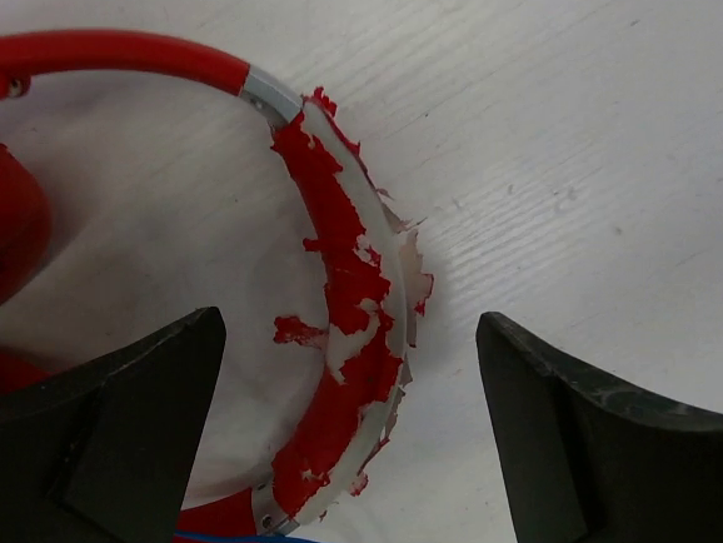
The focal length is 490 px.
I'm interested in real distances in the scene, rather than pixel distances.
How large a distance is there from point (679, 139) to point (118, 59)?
6.90 inches

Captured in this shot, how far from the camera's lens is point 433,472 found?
19.2 cm

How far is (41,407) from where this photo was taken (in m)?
0.075

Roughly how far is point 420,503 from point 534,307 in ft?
0.297

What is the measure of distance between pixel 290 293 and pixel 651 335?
13.7cm

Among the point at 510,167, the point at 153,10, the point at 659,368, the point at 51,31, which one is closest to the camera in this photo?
the point at 51,31

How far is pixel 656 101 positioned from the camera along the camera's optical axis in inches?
6.39

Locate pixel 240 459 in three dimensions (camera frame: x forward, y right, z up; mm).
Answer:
(183, -45, -70)

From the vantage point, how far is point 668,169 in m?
0.169

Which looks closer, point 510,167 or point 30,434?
point 30,434

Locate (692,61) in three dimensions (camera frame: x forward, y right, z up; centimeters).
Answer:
(16.0, 11.0, 7.0)

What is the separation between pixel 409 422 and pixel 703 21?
0.557 feet

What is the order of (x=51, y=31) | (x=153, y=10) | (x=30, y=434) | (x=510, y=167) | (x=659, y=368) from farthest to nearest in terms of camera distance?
1. (x=659, y=368)
2. (x=510, y=167)
3. (x=153, y=10)
4. (x=51, y=31)
5. (x=30, y=434)

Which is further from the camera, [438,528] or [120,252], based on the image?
[438,528]

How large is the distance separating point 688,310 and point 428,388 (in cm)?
10.3

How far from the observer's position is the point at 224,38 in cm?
14.6

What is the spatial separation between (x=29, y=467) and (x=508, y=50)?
0.160 m

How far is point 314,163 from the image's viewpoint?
121 mm

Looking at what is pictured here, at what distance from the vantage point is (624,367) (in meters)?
0.188

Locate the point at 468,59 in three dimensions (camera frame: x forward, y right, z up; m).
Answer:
(0.154, 0.034, 0.067)

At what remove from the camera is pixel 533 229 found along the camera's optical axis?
0.559ft

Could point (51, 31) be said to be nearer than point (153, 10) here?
Yes

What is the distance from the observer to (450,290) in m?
0.173
